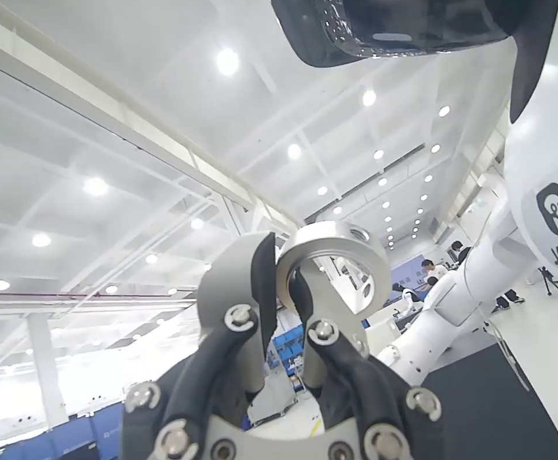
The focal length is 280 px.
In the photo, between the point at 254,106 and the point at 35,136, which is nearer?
the point at 35,136

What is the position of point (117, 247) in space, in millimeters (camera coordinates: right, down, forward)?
(-3414, 365, 5820)

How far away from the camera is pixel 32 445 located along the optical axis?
395.0 centimetres

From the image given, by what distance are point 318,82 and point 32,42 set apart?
3949 mm

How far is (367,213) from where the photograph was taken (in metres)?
8.618

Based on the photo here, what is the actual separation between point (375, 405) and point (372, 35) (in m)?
0.319

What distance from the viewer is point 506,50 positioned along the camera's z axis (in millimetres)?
5455

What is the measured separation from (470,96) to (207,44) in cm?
592.0

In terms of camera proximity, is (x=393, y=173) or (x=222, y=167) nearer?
(x=222, y=167)

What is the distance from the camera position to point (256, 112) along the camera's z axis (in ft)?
16.632

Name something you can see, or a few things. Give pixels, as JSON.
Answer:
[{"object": "silver metal ring", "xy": [334, 266]}]

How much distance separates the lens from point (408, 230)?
29.859ft

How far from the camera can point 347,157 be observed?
6965mm

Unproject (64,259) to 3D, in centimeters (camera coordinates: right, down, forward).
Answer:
(-460.0, 60.5, 576.5)

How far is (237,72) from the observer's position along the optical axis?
440.4cm

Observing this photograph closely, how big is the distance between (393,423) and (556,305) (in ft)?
18.192

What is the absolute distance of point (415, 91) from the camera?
231.72 inches

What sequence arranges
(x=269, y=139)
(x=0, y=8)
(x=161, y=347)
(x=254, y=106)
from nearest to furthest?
1. (x=0, y=8)
2. (x=254, y=106)
3. (x=269, y=139)
4. (x=161, y=347)
